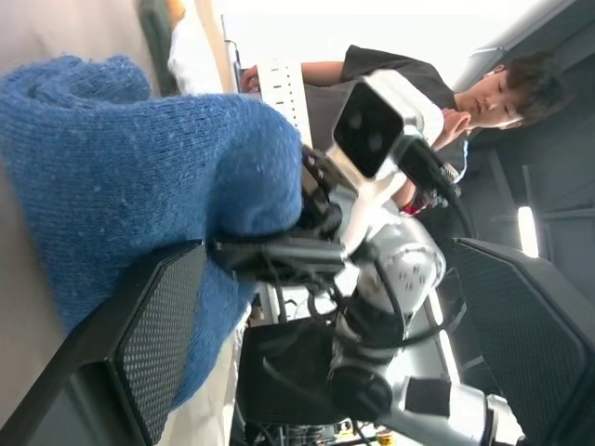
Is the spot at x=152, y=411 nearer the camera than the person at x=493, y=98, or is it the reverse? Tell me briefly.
the spot at x=152, y=411

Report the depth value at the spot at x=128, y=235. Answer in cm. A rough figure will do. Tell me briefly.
Roughly 8 cm.

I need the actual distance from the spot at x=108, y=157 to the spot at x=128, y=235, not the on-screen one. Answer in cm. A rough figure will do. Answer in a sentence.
It's about 2 cm.

